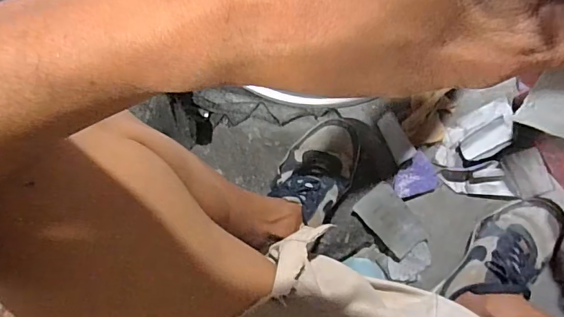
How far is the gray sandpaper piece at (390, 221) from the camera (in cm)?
66.6
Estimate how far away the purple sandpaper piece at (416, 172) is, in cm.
66.1
